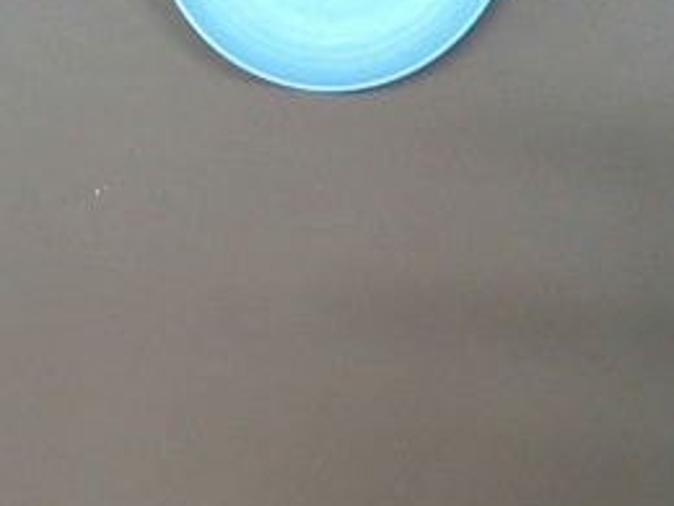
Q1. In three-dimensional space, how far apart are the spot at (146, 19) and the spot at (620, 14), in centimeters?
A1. 27.1

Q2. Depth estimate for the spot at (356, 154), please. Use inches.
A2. 23.7

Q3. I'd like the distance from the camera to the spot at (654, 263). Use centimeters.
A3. 62.7

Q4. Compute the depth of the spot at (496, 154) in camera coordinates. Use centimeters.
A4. 60.4

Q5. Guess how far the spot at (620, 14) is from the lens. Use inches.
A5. 23.0

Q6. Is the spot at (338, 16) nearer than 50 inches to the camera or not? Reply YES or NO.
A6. YES

